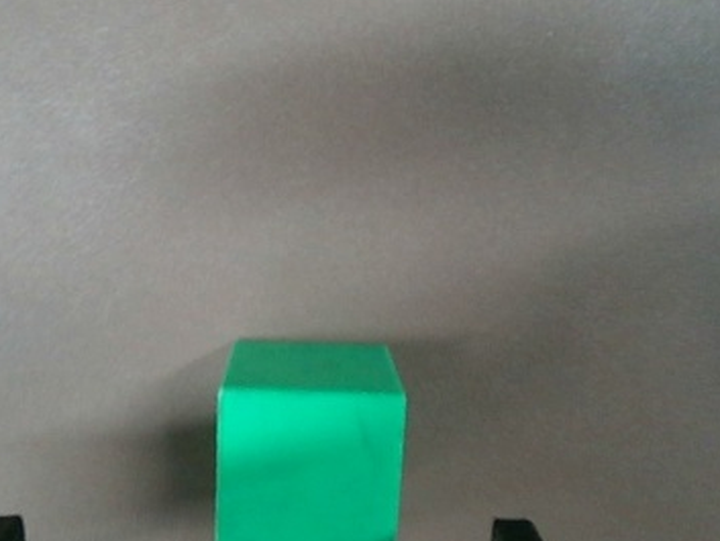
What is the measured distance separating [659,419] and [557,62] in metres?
0.085

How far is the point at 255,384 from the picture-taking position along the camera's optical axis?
144 mm

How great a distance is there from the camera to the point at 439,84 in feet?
0.565

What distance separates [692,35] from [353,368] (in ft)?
0.333

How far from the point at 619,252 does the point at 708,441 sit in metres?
0.051

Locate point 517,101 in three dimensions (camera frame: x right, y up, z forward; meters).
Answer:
(0.034, 0.037, 0.174)

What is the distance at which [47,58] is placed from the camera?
167mm

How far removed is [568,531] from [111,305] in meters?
0.120

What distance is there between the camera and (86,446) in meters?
0.182

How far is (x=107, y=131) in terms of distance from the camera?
17.1 cm

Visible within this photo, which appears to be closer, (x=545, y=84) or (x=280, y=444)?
(x=280, y=444)

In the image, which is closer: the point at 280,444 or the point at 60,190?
the point at 280,444

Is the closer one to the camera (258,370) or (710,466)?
(258,370)

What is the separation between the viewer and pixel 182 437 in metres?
0.183

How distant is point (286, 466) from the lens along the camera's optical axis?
0.467 feet

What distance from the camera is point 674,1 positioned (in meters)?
0.172

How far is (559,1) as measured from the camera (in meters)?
0.171

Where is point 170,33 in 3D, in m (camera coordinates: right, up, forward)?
(-0.041, 0.051, 0.168)

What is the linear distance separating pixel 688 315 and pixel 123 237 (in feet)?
0.423

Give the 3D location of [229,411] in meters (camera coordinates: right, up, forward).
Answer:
(-0.024, -0.025, 0.141)

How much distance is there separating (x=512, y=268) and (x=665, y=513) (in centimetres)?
7.0
